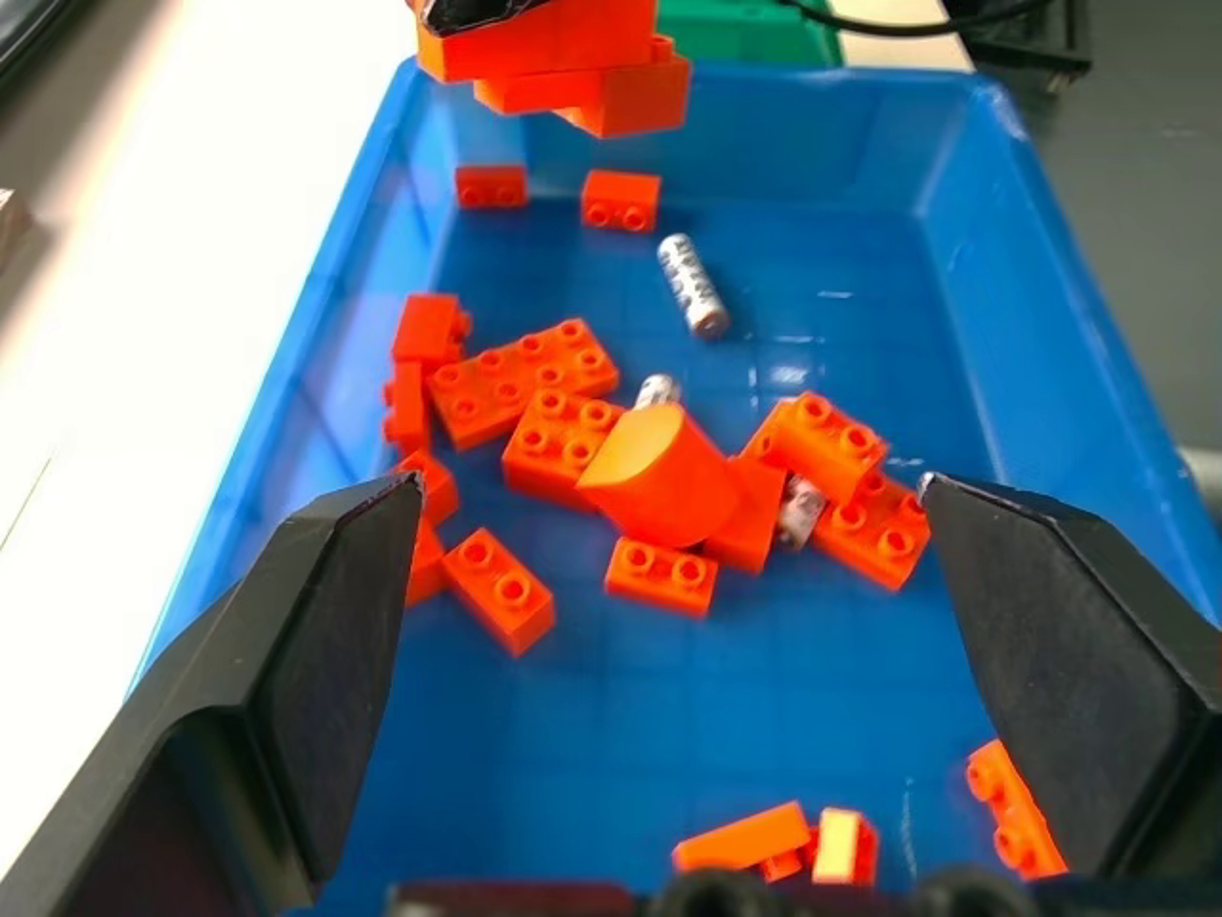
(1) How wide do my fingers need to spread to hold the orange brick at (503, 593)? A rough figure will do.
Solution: 17 millimetres
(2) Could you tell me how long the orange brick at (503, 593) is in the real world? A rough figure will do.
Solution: 32 millimetres
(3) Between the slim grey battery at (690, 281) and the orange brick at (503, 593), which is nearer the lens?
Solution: The orange brick
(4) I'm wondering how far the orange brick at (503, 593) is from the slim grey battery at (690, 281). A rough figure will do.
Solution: 136 millimetres
